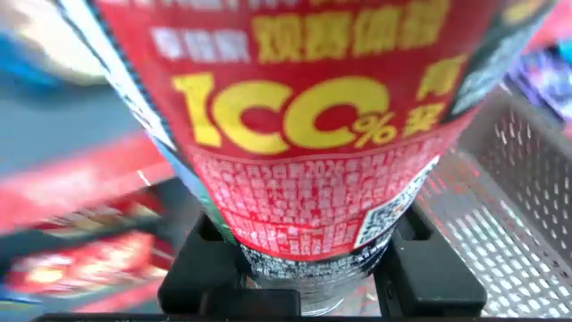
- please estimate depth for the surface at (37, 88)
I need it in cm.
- 26.9 cm
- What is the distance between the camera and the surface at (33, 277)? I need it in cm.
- 50.1 cm
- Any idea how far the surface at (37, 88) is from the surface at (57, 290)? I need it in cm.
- 39.9 cm
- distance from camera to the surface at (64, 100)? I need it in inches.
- 11.0 in
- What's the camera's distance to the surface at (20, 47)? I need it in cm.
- 23.5 cm
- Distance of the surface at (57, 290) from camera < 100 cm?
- Yes
